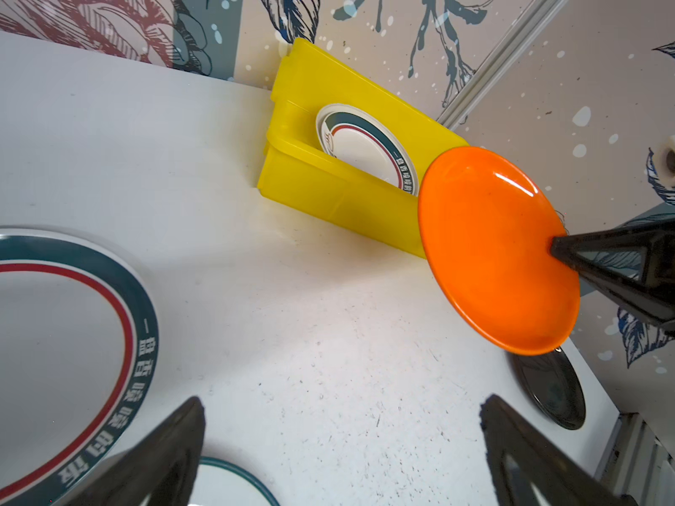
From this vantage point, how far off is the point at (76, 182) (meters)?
approximately 0.272 meters
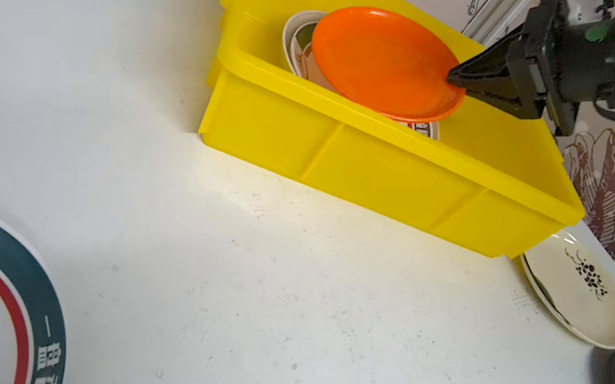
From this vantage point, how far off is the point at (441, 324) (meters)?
approximately 0.407 meters
